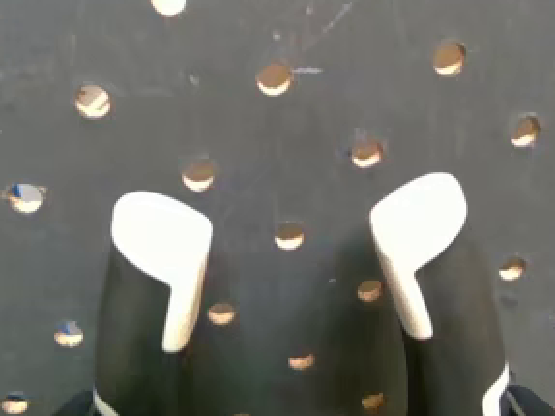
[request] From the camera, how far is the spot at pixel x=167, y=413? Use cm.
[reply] ~8.2cm
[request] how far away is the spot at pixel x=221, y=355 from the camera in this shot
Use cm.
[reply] ~11.3cm
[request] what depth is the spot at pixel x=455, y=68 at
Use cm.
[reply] ~9.4cm
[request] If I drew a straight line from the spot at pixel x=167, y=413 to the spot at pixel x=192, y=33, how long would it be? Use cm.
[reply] ~5.1cm
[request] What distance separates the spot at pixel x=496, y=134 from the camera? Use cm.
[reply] ~10.0cm
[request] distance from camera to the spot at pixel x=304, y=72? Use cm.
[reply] ~9.1cm
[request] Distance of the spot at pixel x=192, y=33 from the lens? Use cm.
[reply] ~8.8cm
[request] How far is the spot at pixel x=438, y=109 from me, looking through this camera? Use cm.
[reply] ~9.6cm
